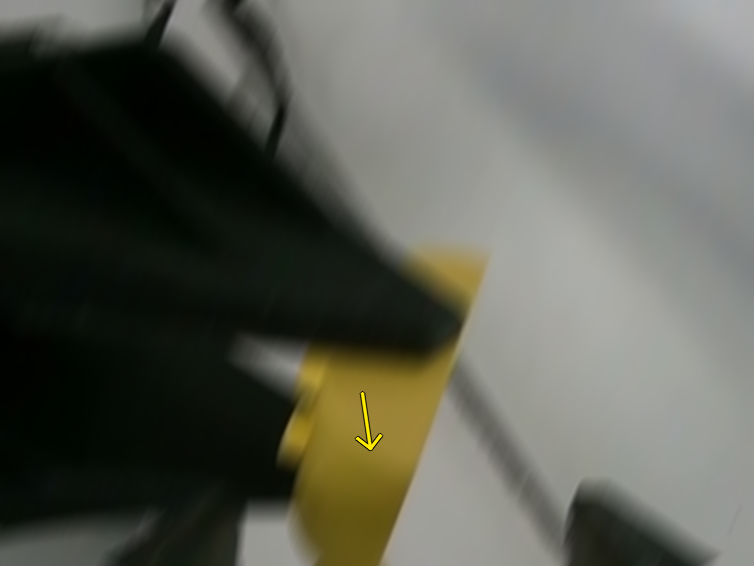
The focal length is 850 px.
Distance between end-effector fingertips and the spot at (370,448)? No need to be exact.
1 in
